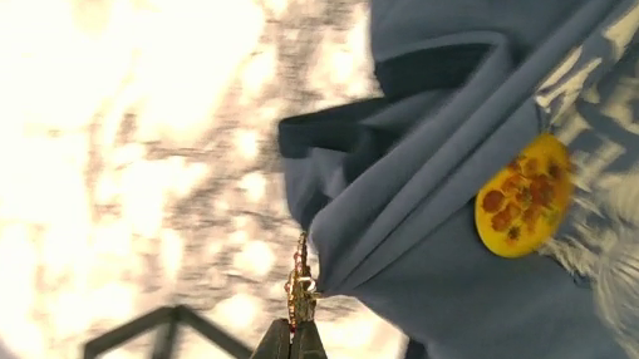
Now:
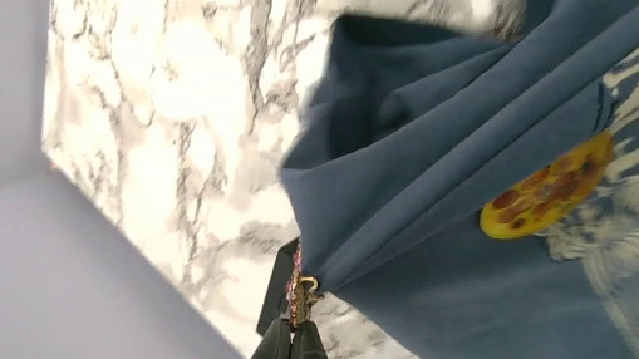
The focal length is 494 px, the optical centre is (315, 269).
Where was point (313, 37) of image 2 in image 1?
[134, 160]
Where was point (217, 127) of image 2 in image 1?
[65, 229]
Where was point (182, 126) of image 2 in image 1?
[36, 226]
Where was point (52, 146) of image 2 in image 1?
out of view
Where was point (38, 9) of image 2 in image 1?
out of view
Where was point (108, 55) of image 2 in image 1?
out of view
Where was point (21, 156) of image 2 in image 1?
out of view
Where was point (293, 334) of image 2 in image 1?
on the gripper
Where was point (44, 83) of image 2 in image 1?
out of view
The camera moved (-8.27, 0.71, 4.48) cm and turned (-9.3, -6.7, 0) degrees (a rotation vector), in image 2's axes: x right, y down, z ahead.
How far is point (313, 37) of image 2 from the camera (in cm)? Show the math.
In image 1: (134, 160)
Lens distortion: small
Corrected for the turn = (134, 160) rotated by (9.3, 6.7, 0) degrees = (190, 78)
Shift in x = 190 - 313 = -123 px
Pixels from centre = 190 - 315 = -125 px
Depth = (focal length × move right - pixels from centre × move ahead) / shift = (494 × (-8.27) - (-125) × 4.48) / (-123) = (-4085.38 - (-560)) / (-123) = -3525.38 / (-123) = 28.7 cm
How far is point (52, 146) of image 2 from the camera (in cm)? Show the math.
In image 1: out of view, so can't triangulate
Depth by eye ≈ 49.7 cm
